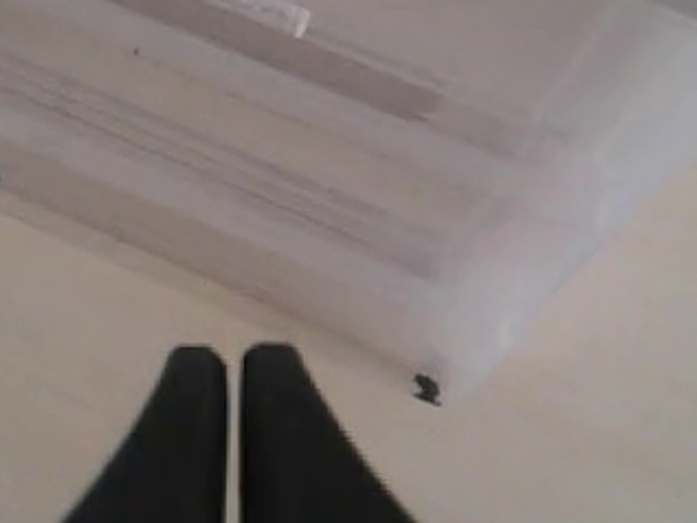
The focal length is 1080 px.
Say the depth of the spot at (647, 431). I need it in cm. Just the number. 36.8
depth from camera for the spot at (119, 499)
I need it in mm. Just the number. 85
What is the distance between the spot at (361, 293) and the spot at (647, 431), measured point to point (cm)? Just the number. 11.4
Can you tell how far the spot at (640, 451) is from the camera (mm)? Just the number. 365
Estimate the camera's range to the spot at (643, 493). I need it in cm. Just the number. 36.0
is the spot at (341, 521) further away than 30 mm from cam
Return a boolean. true
